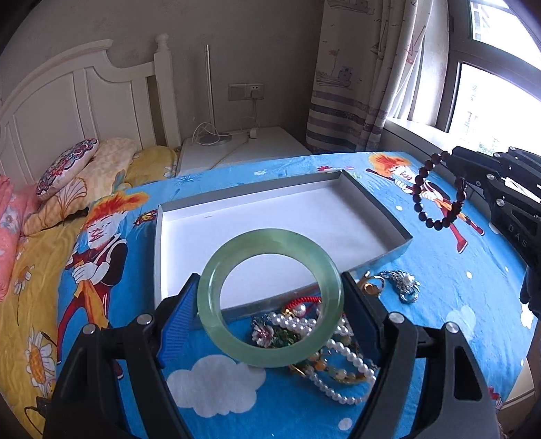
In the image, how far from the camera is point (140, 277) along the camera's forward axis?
211mm

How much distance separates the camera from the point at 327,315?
9.2 centimetres

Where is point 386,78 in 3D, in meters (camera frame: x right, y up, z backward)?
(0.362, 0.444, -0.483)

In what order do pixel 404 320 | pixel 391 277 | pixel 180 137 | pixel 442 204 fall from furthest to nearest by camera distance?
pixel 180 137
pixel 442 204
pixel 391 277
pixel 404 320

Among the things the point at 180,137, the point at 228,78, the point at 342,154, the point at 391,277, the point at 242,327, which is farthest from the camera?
the point at 180,137

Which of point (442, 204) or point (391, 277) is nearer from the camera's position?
point (391, 277)

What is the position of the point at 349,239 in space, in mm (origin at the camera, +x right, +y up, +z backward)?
(102, -26, -261)

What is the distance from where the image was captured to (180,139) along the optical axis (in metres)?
0.932

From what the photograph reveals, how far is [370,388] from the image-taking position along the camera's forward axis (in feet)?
0.416

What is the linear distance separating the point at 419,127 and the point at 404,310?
0.729 metres

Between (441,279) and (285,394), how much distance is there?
0.238m

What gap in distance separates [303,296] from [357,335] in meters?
0.109

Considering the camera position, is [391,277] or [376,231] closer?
[391,277]

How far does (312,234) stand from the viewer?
0.873 ft

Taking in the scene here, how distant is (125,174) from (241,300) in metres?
0.795

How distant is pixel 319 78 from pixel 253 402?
982 millimetres

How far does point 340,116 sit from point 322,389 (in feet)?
2.908

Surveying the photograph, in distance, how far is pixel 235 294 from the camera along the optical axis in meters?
0.202

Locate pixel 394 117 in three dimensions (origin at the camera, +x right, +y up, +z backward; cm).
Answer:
(47.8, 39.5, -64.9)

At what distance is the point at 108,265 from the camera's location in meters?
0.217

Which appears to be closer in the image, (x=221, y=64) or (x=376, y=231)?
(x=376, y=231)

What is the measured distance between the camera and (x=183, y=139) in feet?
3.169

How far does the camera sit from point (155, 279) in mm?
178
